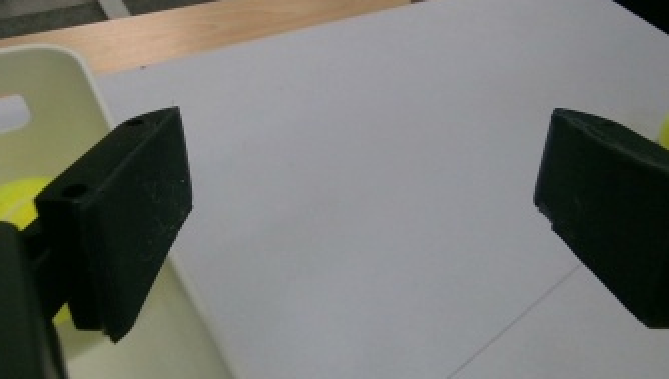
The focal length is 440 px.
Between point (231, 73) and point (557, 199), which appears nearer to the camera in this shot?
point (557, 199)

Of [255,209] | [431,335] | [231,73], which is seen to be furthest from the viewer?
[231,73]

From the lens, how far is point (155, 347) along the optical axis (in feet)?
0.704

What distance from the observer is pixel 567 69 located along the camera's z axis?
1.471 ft

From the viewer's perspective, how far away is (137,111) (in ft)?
1.014

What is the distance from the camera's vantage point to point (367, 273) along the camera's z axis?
0.853 feet

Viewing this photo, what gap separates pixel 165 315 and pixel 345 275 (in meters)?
0.099

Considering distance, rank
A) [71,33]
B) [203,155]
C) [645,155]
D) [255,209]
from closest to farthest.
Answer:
[645,155] < [255,209] < [203,155] < [71,33]

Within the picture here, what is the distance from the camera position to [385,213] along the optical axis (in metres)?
0.290

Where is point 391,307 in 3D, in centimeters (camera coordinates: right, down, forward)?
(3.2, 6.7, 25.0)

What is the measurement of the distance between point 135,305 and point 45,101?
18.3 cm

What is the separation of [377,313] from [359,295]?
14 millimetres

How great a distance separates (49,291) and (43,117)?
188 mm

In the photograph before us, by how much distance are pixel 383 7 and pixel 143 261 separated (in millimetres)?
488

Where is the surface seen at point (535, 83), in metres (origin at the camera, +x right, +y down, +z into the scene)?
(0.197, -0.104, 0.419)

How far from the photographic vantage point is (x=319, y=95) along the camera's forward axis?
0.351 m

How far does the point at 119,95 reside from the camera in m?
0.316

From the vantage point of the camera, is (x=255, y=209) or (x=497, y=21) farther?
(x=497, y=21)

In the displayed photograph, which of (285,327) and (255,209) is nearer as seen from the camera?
(285,327)

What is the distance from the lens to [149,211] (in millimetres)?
82

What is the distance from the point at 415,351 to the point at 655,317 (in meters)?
0.176

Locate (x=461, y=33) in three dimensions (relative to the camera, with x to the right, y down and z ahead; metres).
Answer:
(0.134, -0.165, 0.450)

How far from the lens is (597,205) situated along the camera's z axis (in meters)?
0.082
